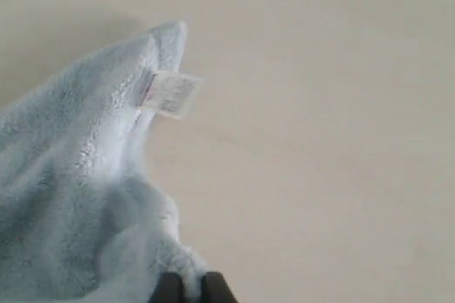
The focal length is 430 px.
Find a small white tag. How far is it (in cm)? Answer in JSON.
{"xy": [170, 93], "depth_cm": 33.3}
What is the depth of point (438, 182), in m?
0.353
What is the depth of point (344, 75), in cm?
35.9
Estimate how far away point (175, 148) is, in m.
0.335
